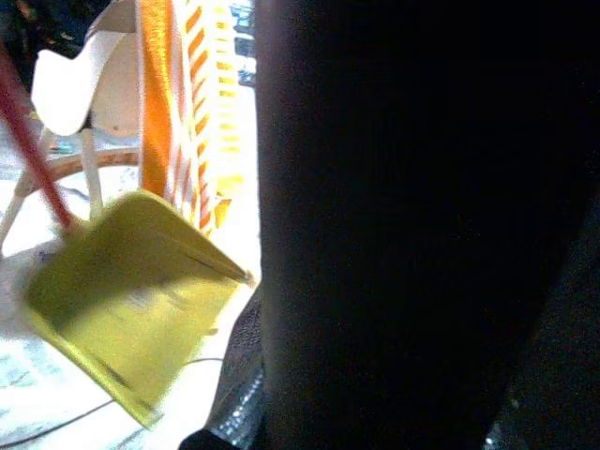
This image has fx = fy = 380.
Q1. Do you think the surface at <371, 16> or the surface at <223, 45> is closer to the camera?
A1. The surface at <371, 16>.

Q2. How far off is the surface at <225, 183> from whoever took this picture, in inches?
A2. Approx. 42.1 inches.

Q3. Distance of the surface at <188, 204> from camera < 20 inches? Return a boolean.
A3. False

